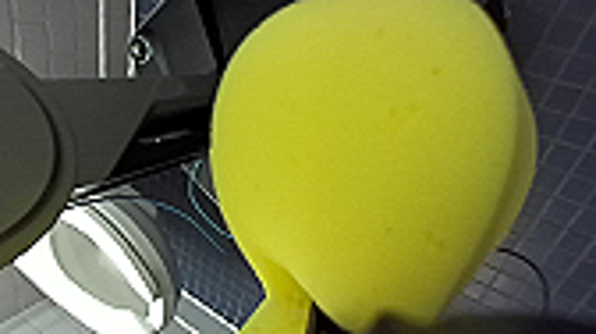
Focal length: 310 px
Pixel (x=54, y=261) appears at a camera distance of 33.2 inches.
Pixel (x=211, y=47) and pixel (x=143, y=286) differ in depth, and the closer of them is pixel (x=211, y=47).
From the lens, pixel (x=157, y=65) is about 25.8 inches away.
The Euclidean distance from pixel (x=587, y=30) to pixel (x=211, y=47) measures 26.9 inches.
The depth of pixel (x=587, y=30) is 21.7 inches.
In the real scene, pixel (x=580, y=307) and pixel (x=143, y=286) are separated by 38.8 inches, point to point.
Along the camera's viewing axis, pixel (x=551, y=143) is 24.4 inches out.
